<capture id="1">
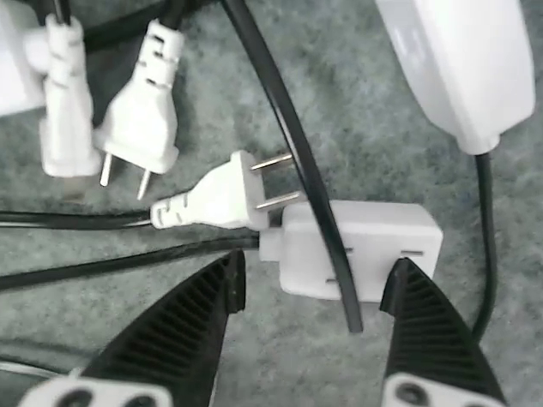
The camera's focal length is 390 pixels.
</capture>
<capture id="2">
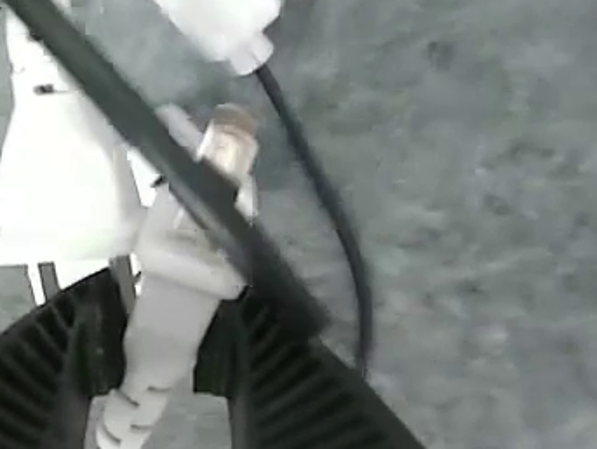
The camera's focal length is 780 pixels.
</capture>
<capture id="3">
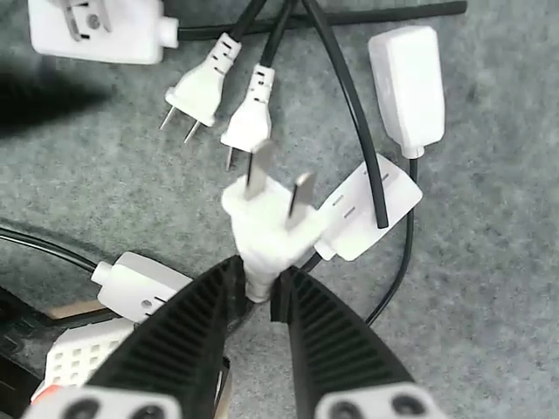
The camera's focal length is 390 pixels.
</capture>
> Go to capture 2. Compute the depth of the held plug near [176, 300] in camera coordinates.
4.6 in.
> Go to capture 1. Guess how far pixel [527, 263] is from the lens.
5.6 in.
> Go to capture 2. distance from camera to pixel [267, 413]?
4.0 in.
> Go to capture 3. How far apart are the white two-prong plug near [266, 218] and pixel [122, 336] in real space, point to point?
6.3 in.
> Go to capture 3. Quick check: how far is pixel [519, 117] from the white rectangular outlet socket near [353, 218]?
3.8 in.
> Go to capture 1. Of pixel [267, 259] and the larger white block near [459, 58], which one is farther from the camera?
Pixel [267, 259].
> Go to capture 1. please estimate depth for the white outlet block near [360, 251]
4.9 in.
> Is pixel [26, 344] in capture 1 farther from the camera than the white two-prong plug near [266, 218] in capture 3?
Yes.
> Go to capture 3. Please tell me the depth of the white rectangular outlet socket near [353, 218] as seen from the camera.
7.7 in.
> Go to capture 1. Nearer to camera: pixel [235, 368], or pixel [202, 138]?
Pixel [202, 138].
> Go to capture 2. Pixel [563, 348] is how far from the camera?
8.6 in.
